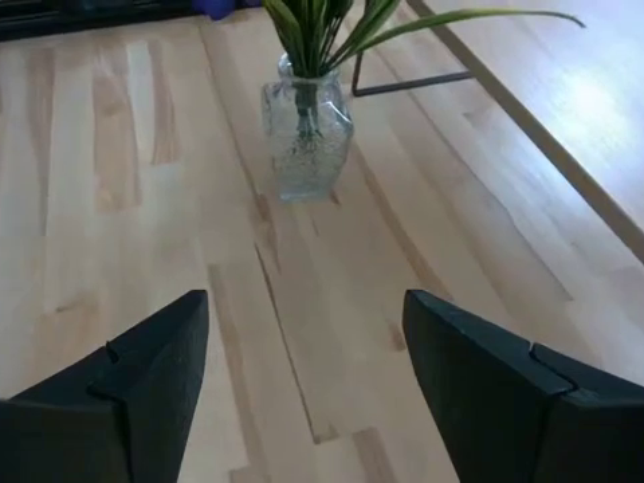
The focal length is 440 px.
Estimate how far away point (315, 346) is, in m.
0.32
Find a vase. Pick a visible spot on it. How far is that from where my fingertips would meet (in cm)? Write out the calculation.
Where the fingertips would meet: pixel (316, 312), depth ≈ 10.9 cm
Vase: pixel (306, 113), depth ≈ 32.3 cm
Forward = object depth - fingertip depth = 32.3 - 10.9 = 21.4 cm
Right of the fingertips ≈ 1.4 cm
Down from the fingertips ≈ -11.2 cm
Total distance = sqrt(forward^2 + right^2 + down^2) = sqrt(21.4^2 + 1.4^2 + (-11.2)^2) = 24.2 cm
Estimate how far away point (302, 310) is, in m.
0.34
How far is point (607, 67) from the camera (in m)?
0.28
